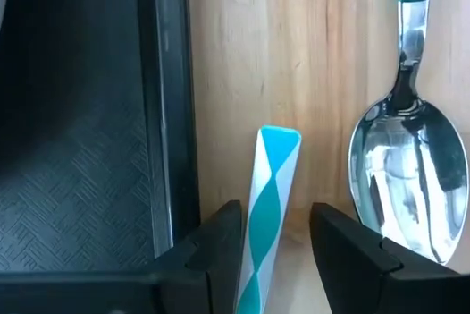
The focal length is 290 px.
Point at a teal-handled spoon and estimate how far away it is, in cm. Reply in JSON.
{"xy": [409, 185], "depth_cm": 9.7}
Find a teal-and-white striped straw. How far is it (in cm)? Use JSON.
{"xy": [269, 213], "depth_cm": 10.1}
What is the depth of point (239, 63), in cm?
9.9
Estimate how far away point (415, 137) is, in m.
0.096
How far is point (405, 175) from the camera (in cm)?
9.7
